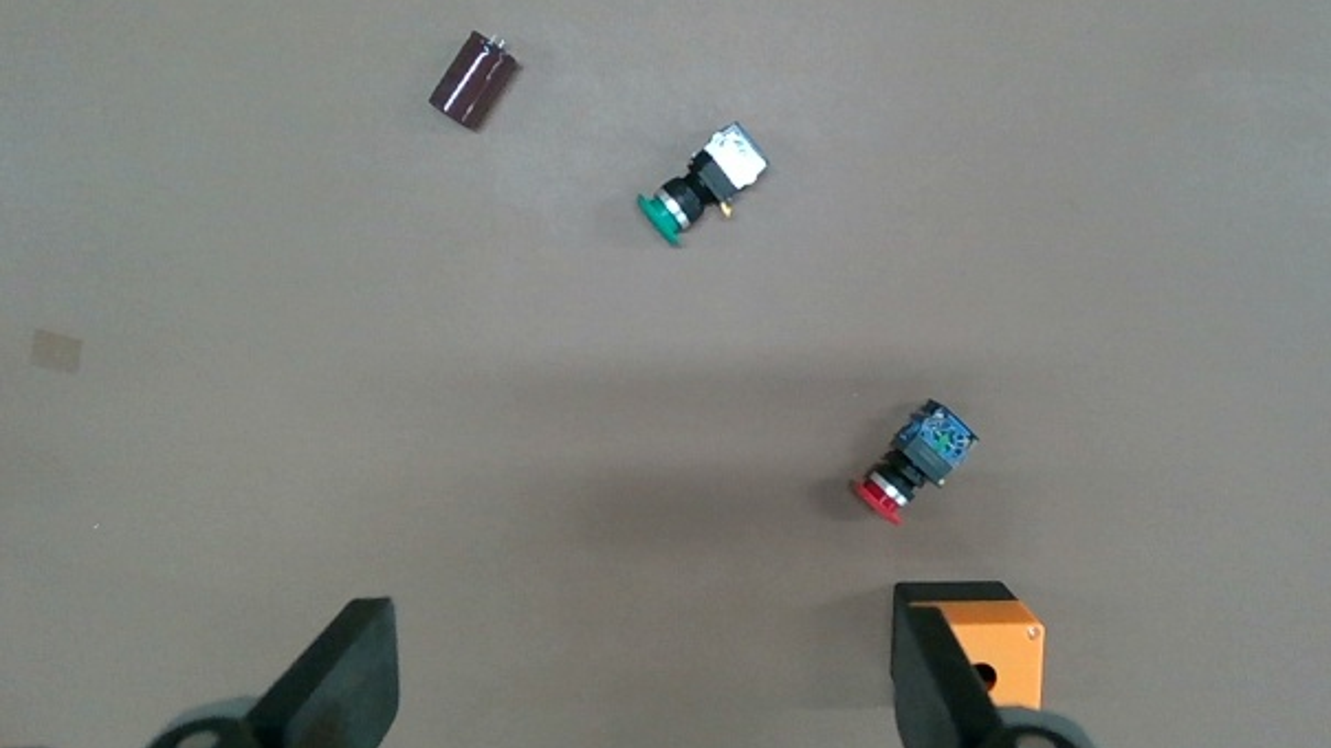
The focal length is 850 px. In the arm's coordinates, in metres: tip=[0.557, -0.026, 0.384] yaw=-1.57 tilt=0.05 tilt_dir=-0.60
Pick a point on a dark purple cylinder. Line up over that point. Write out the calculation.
Dark purple cylinder: at (471, 84)
Where the gripper would land: (671, 360)
Gap right in the image ≈ -0.115 m
Gap up in the image ≈ 0.171 m
Image right, in the arm's axes = (cos(yaw), sin(yaw)) = (cos(-1.57), sin(-1.57)) = (0.001, -1.000)
Image up, in the arm's axes = (-sin(yaw), cos(yaw)) = (1.000, 0.001)
Move = gap right × image right + gap up × image up = -0.115 × (0.001, -1.000) + 0.171 × (1.000, 0.001) = (0.171, 0.115) m
Target = tip + move = (0.557, -0.026) + (0.171, 0.115) = (0.728, 0.089) m
Length of the move = √(0.171² + 0.115²) = 0.206 m
Lined up before moving (within 0.02 m)? 0.206 ≥ 0.02, so no
